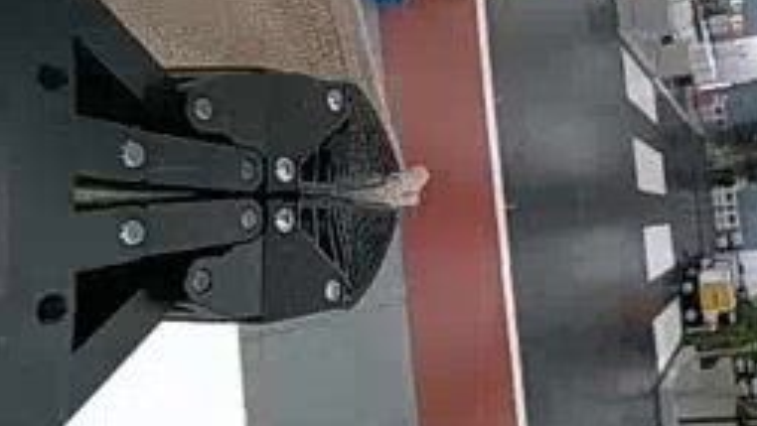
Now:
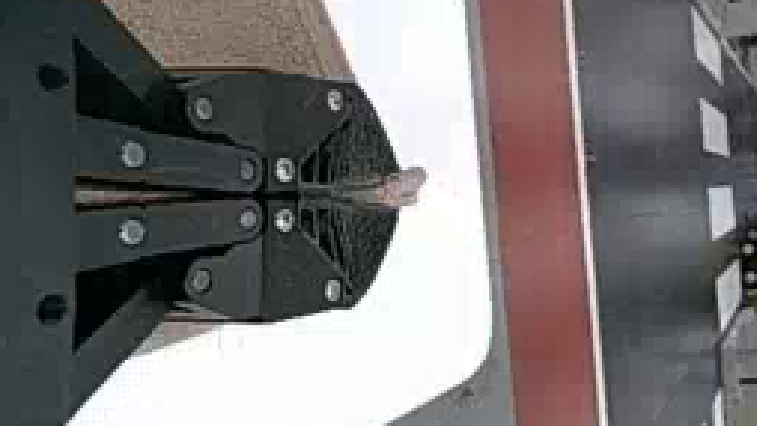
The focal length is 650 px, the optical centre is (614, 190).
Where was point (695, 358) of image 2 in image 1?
[632, 399]
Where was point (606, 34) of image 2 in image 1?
[528, 79]
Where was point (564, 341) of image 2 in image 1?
[482, 392]
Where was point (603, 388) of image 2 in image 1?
out of view
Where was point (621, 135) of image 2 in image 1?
[544, 178]
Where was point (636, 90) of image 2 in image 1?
[562, 134]
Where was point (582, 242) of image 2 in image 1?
[502, 289]
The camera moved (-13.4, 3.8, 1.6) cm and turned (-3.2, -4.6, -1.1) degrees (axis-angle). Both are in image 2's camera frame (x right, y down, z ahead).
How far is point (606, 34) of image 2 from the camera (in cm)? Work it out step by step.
In image 1: (528, 79)
Lens distortion: small
Corrected for the turn = (528, 79) rotated by (3.2, 4.6, 1.1) degrees = (582, 41)
Disparity in x = 582 - 606 = -24 px
Pixels from centre = 582 - 614 = -32 px
Depth = (focal length * move right - pixels from centre * move ahead) / disparity = (650 * (-13.4) - (-32) * 1.6) / (-24) = (-8710 - (-51.2)) / (-24) = -8658.8 / (-24) = 360.8 cm
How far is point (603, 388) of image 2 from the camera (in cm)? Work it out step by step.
In image 1: out of view, so can't triangulate
Depth by eye ≈ 312.0 cm
